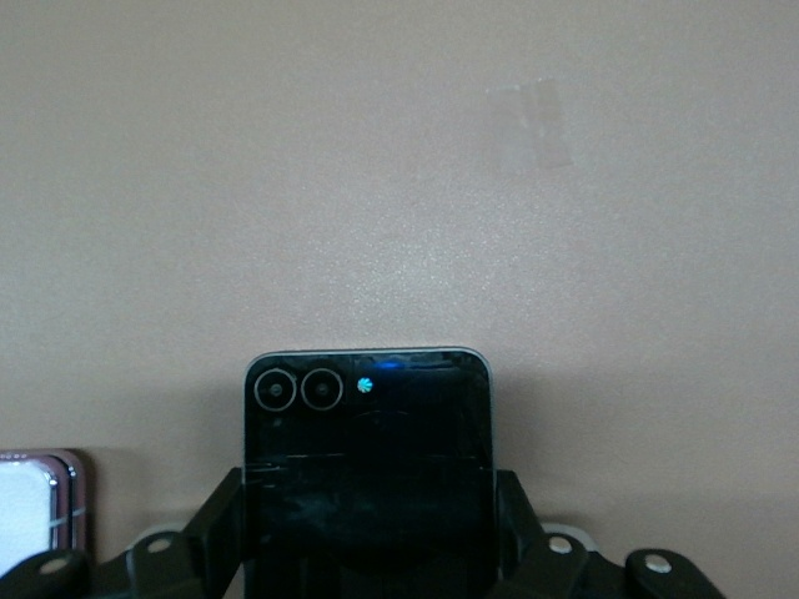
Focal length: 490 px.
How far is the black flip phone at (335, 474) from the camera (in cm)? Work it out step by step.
Real size ≈ 6.7 cm
Edge pixels: (244, 476), (493, 472)
Apparent size = √((493 − 244)² + (476 − 472)²) = 249 px
Distance from the camera = focal length × real size ÷ apparent size = 490 × 6.7 ÷ 249 = 13.2 cm
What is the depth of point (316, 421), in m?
0.130
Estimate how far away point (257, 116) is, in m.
0.158
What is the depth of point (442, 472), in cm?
12.9
